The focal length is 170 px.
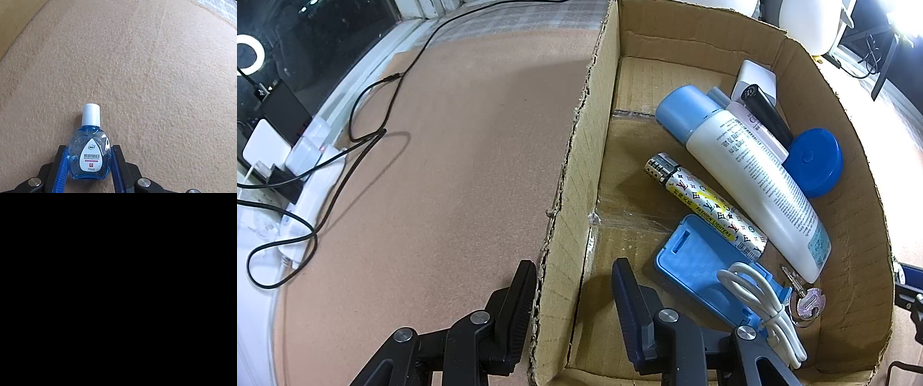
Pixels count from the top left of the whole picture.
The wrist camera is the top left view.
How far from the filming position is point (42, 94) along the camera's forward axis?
0.137 metres

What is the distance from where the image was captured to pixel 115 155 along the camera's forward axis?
4.07 inches

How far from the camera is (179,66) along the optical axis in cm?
16.4

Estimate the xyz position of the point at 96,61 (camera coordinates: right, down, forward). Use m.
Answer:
(-0.020, -0.033, 0.154)

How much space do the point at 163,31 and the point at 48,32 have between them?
0.127 metres

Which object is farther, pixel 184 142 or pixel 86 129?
pixel 184 142

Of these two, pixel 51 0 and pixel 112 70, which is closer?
pixel 112 70

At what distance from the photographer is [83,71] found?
0.149m

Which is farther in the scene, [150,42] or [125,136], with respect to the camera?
[150,42]

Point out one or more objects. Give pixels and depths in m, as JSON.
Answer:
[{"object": "small blue eye-drop bottle", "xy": [90, 152], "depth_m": 0.104}]

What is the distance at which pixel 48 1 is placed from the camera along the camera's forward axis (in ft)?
0.588

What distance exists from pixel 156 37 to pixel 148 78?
53mm

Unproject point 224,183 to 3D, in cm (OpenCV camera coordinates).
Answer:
(11.2, 8.3, 12.9)

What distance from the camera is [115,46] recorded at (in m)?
0.162

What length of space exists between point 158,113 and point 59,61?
0.102 metres

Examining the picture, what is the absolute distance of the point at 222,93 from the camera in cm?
16.1

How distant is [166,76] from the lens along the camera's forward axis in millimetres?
158

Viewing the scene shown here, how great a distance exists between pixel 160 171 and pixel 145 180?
5.6 centimetres
